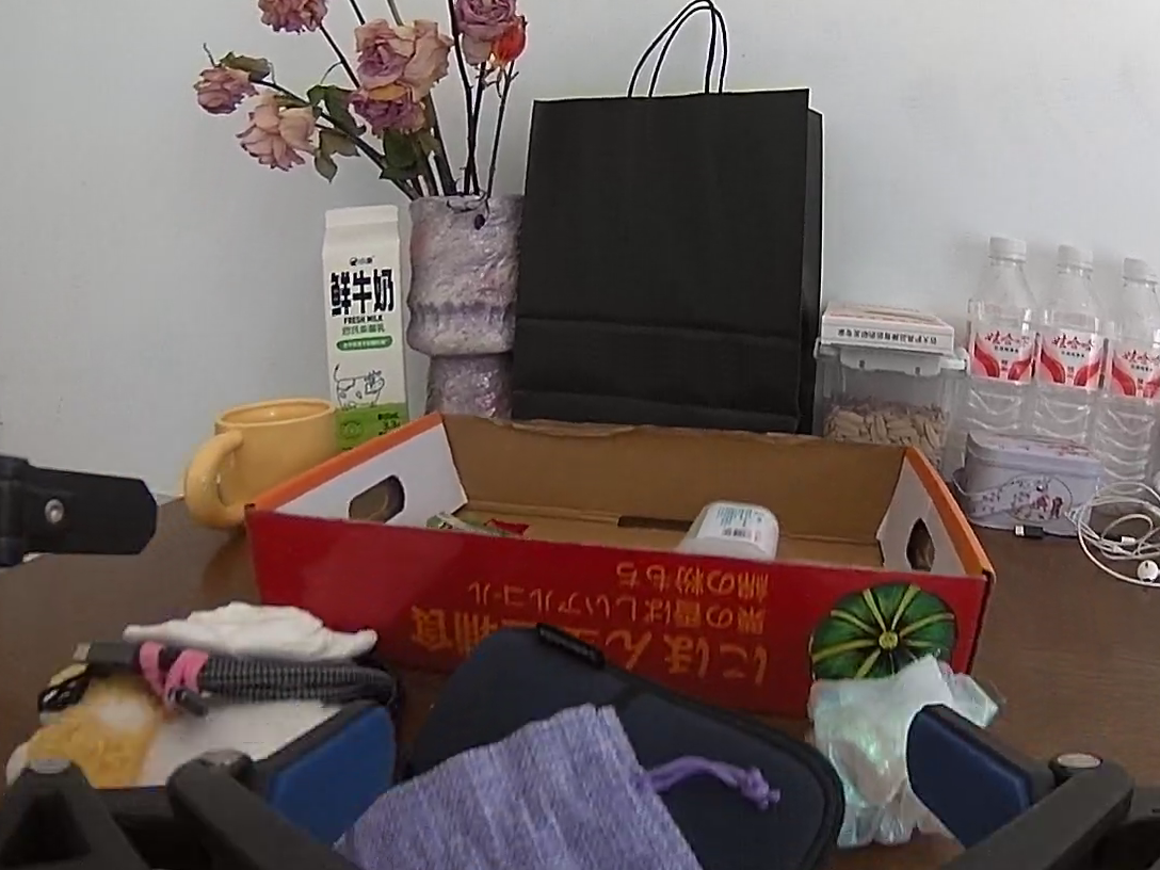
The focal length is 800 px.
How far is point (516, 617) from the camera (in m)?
0.329
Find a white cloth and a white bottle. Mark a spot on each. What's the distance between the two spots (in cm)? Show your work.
White cloth: at (247, 628), depth ≈ 25.3 cm
White bottle: at (732, 529), depth ≈ 34.5 cm
Difference in the image plane ≈ 18.1 cm
Depth difference = 34.5 − 25.3 = 9.2 cm
Distance = √(difference in the image plane² + depth difference²) = √(18.1² + 9.2²) = 20.3 cm
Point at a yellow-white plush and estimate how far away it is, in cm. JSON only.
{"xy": [109, 729], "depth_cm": 19.0}
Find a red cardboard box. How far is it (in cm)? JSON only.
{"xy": [610, 617], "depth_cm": 32.1}
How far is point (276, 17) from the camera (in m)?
0.580
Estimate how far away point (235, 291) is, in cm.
92.7
